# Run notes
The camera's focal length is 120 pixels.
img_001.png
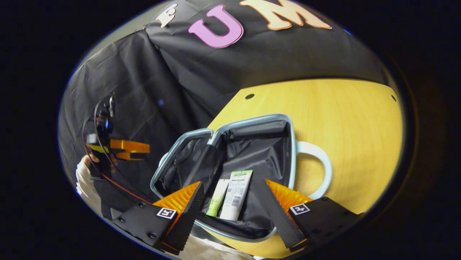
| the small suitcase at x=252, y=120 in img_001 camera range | 0.31 meters |
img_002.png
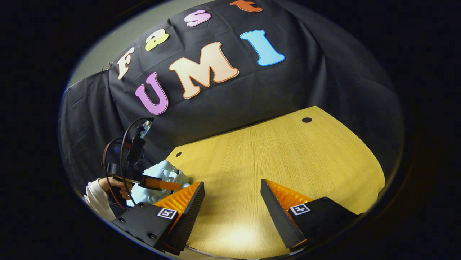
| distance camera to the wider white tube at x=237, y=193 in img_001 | 0.22 meters |
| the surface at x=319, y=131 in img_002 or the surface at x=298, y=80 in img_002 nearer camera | The surface at x=319, y=131 in img_002 |
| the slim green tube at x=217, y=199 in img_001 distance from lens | 0.23 meters |
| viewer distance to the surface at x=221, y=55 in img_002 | 0.53 meters |
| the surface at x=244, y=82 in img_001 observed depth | 0.64 meters |
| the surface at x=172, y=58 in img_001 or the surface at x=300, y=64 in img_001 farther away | The surface at x=172, y=58 in img_001 |
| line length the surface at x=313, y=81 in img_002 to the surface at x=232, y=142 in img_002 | 0.73 meters |
